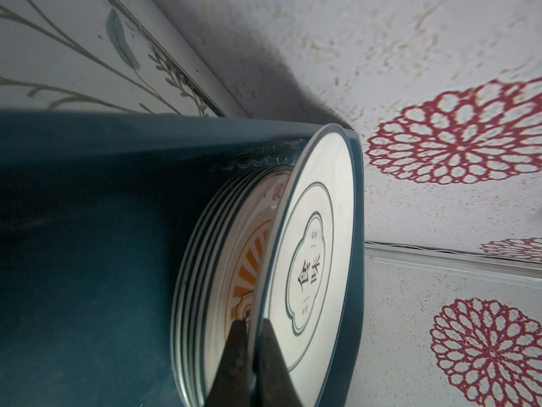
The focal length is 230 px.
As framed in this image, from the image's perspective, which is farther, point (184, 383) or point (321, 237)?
point (321, 237)

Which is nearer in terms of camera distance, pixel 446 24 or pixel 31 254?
pixel 31 254

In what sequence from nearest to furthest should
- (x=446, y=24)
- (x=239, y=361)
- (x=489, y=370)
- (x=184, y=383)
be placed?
(x=239, y=361) → (x=184, y=383) → (x=446, y=24) → (x=489, y=370)

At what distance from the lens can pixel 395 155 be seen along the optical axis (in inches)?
11.08

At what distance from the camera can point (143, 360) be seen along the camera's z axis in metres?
0.119

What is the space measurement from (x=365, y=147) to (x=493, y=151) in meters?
0.115

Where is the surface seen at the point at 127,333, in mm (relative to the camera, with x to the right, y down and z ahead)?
(-74, 63, 111)

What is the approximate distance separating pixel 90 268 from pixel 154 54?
0.373 ft

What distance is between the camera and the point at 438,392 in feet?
1.807

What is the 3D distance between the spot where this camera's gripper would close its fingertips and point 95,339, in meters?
0.072

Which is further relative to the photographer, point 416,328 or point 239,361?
point 416,328

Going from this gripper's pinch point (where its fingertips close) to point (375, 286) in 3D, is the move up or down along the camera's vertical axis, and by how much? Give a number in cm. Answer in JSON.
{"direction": "down", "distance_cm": 16.8}

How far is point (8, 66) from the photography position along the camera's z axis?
2.96 inches

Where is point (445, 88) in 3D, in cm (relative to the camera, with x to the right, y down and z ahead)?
(13.2, -8.3, 18.6)

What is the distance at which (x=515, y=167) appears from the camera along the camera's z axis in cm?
26.3

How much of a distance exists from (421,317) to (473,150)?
506 millimetres

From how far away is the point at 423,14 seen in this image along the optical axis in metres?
0.141

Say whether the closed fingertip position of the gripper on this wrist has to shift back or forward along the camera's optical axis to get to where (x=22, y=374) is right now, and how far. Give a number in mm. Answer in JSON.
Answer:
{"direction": "back", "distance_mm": 17}

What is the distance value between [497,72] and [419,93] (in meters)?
0.043

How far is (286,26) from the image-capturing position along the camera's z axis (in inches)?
6.16

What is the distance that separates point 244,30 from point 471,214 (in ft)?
1.398

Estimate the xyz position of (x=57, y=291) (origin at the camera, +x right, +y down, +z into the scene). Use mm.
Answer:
(-87, 34, 85)

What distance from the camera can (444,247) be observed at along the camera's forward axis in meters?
0.590

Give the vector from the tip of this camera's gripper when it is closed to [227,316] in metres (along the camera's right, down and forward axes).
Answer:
(-0.014, 0.005, 0.023)

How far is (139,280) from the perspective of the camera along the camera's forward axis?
4.53 inches

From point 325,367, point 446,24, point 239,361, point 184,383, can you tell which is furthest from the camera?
point 325,367

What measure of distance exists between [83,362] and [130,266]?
42 mm
